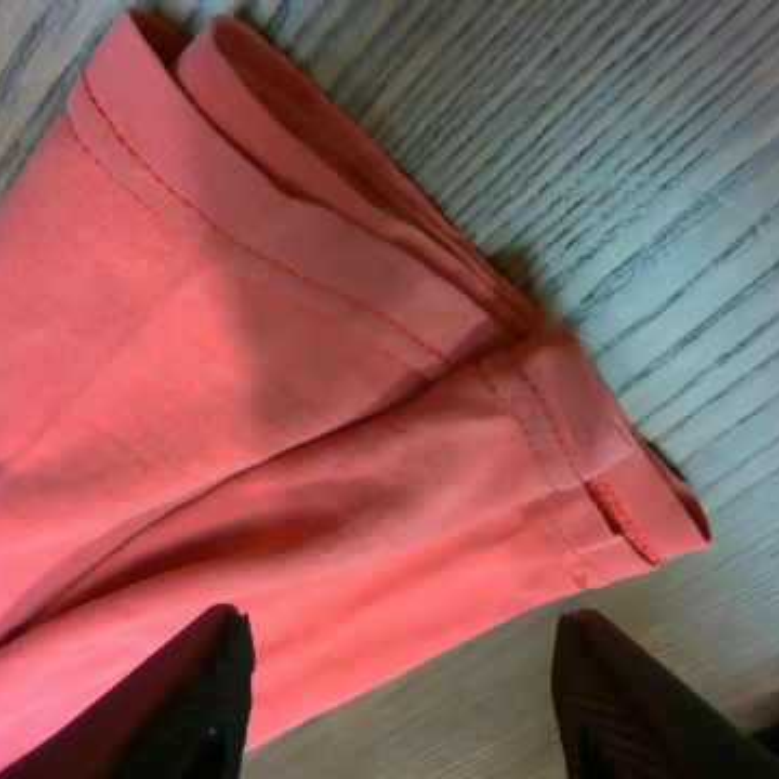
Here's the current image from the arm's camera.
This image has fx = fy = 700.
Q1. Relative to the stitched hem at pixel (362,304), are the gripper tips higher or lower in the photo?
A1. The gripper tips are lower in the photo.

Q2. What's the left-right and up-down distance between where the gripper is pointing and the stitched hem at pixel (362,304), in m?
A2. Move the gripper 0.008 m to the left and 0.029 m up.

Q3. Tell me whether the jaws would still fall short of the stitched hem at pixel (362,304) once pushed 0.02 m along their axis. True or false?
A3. True

